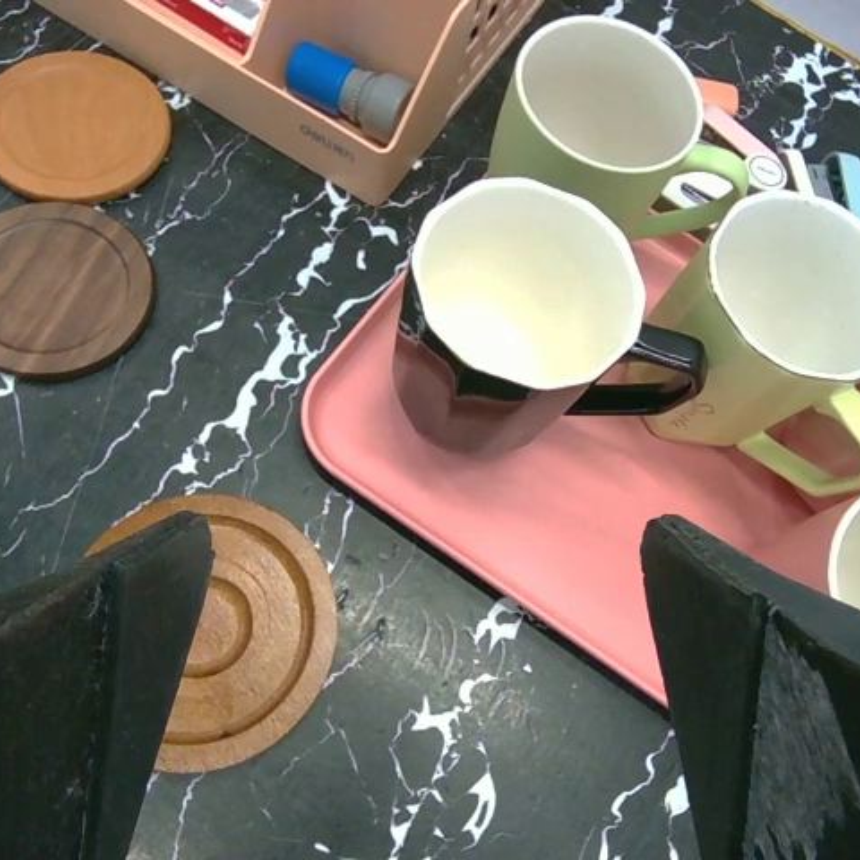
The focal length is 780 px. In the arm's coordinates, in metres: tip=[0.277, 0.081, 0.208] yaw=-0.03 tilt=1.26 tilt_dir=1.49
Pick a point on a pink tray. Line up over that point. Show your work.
Pink tray: at (536, 515)
Going straight down, the gripper lands at: (363, 649)
Gap right in the image ≈ 0.077 m
Gap up in the image ≈ 0.061 m
Image right, in the arm's axes = (cos(yaw), sin(yaw)) = (cos(-0.03), sin(-0.03)) = (1.000, -0.030)
Image up, in the arm's axes = (-sin(yaw), cos(yaw)) = (0.030, 1.000)
Move = gap right × image right + gap up × image up = 0.077 × (1.000, -0.030) + 0.061 × (0.030, 1.000) = (0.079, 0.059) m
Target = tip + move = (0.277, 0.081) + (0.079, 0.059) = (0.356, 0.140) m
Distance to move = √(0.079² + 0.059²) = 0.099 m
Already lined up (within 0.02 m)? 0.099 ≥ 0.02, so no
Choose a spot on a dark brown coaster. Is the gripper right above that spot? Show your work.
Dark brown coaster: at (45, 276)
Going straight down, the gripper lands at: (363, 649)
Gap right in the image ≈ -0.151 m
Gap up in the image ≈ 0.162 m
Image right, in the arm's axes = (cos(yaw), sin(yaw)) = (cos(-0.03), sin(-0.03)) = (1.000, -0.030)
Image up, in the arm's axes = (-sin(yaw), cos(yaw)) = (0.030, 1.000)
Move = gap right × image right + gap up × image up = -0.151 × (1.000, -0.030) + 0.162 × (0.030, 1.000) = (-0.146, 0.167) m
Target = tip + move = (0.277, 0.081) + (-0.146, 0.167) = (0.131, 0.248) m
Distance to move = √((-0.146)² + 0.167²) = 0.222 m
Lined up (within 0.02 m)? 0.222 ≥ 0.02, so no
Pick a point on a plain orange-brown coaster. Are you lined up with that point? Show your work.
Plain orange-brown coaster: at (72, 115)
Going straight down, the gripper lands at: (363, 649)
Gap right in the image ≈ -0.155 m
Gap up in the image ≈ 0.252 m
Image right, in the arm's axes = (cos(yaw), sin(yaw)) = (cos(-0.03), sin(-0.03)) = (1.000, -0.030)
Image up, in the arm's axes = (-sin(yaw), cos(yaw)) = (0.030, 1.000)
Move = gap right × image right + gap up × image up = -0.155 × (1.000, -0.030) + 0.252 × (0.030, 1.000) = (-0.147, 0.257) m
Target = tip + move = (0.277, 0.081) + (-0.147, 0.257) = (0.130, 0.338) m
Distance to move = √((-0.147)² + 0.257²) = 0.296 m
Lined up (within 0.02 m)? 0.296 ≥ 0.02, so no
